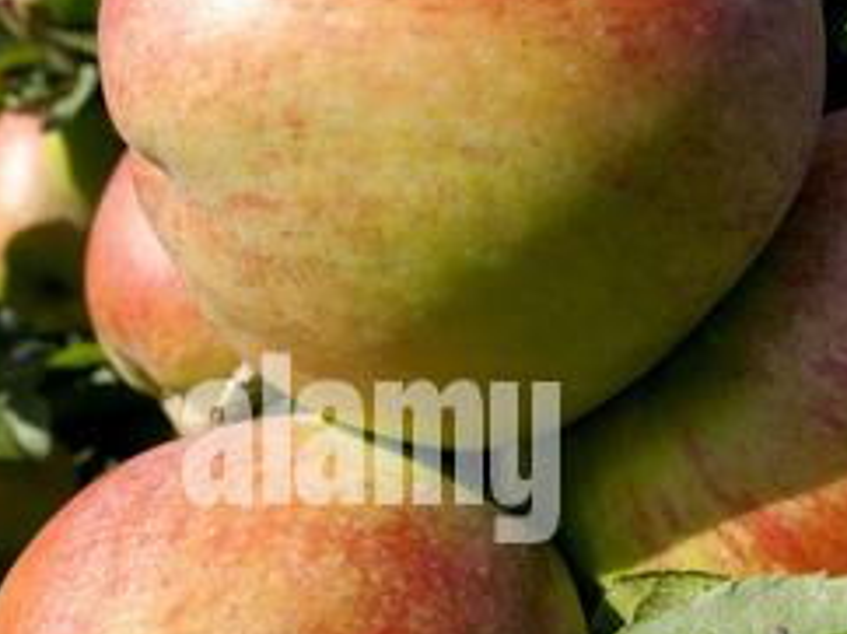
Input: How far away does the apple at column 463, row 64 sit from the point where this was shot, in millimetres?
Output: It's roughly 246 millimetres from the lens.
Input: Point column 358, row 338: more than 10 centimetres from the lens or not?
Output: yes
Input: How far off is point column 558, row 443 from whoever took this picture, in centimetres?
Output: 29 centimetres.
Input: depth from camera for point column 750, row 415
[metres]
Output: Roughly 0.27 metres from the viewpoint.
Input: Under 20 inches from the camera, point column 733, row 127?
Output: yes
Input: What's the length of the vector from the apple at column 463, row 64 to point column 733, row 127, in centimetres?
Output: Roughly 3 centimetres in a straight line.
